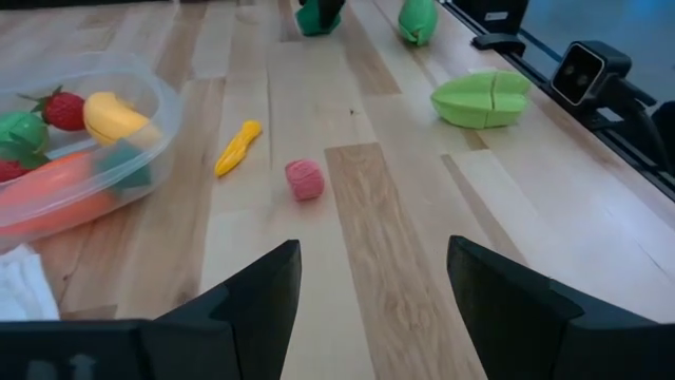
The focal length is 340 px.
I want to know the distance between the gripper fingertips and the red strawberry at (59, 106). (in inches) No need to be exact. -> Approx. 12 inches
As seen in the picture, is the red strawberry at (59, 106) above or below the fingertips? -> Above
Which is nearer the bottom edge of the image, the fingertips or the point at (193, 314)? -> The point at (193, 314)
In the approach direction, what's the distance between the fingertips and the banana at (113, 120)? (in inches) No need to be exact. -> Approx. 6 inches
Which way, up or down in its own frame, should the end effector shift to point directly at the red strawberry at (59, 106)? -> Up
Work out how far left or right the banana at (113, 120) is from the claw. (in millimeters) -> Left by 182 millimeters
